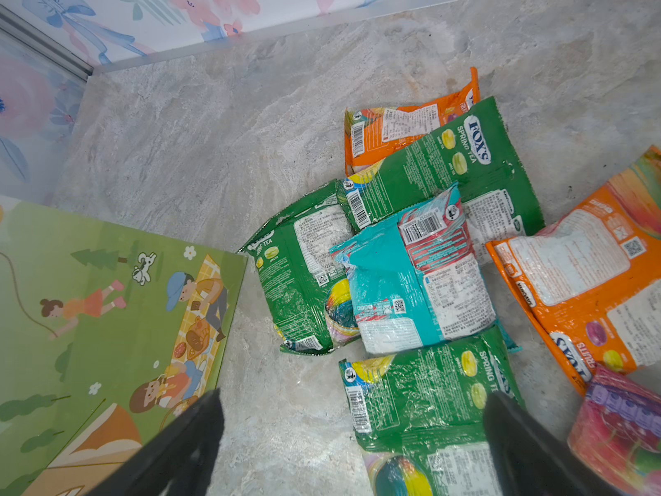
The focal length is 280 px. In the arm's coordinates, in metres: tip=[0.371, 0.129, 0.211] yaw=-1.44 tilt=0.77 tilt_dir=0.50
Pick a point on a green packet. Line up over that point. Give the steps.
Green packet: at (426, 387)
Spot straight below the gripper: (410, 354)
Offset right in the picture ≈ 0.011 m
Offset up in the picture ≈ -0.025 m
Picture right, in the arm's axes = (cos(yaw), sin(yaw)) = (cos(-1.44), sin(-1.44)) = (0.130, -0.991)
Picture up, in the arm's axes = (-sin(yaw), cos(yaw)) = (0.991, 0.130)
Move = offset right · picture right + offset up · picture up = 0.011 · (0.130, -0.991) + (-0.025) · (0.991, 0.130) = (-0.023, -0.014) m
Target = tip + move = (0.371, 0.129) + (-0.023, -0.014) = (0.348, 0.115) m
Length of the move = √((-0.023)² + (-0.014)²) = 0.027 m
Lined up before moving (within 0.02 m)? 0.027 ≥ 0.02, so no
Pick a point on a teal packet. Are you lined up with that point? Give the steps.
Teal packet: at (411, 275)
Spot straight below the gripper: (410, 354)
Offset right in the picture ≈ 0.006 m
Offset up in the picture ≈ 0.060 m
Picture right, in the arm's axes = (cos(yaw), sin(yaw)) = (cos(-1.44), sin(-1.44)) = (0.130, -0.991)
Picture up, in the arm's axes = (-sin(yaw), cos(yaw)) = (0.991, 0.130)
Move = offset right · picture right + offset up · picture up = 0.006 · (0.130, -0.991) + 0.060 · (0.991, 0.130) = (0.060, 0.002) m
Target = tip + move = (0.371, 0.129) + (0.060, 0.002) = (0.431, 0.131) m
Length of the move = √(0.060² + 0.002²) = 0.060 m
Lined up (within 0.02 m)? 0.060 ≥ 0.02, so no
